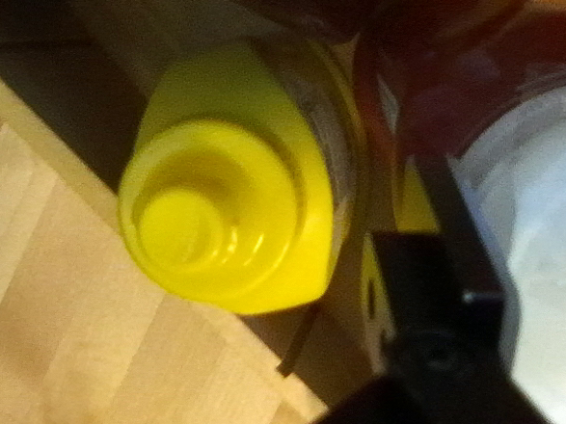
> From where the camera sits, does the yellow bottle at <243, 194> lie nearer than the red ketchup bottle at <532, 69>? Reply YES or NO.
NO
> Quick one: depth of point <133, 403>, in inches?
Roughly 15.2 inches from the viewpoint.
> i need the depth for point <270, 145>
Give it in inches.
Estimated at 8.6 inches.
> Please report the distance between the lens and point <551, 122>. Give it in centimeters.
15.6 centimeters or so.
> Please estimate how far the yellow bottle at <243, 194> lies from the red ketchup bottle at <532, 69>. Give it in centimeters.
~6.4 centimeters
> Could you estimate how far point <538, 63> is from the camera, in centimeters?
Approximately 17.6 centimeters.
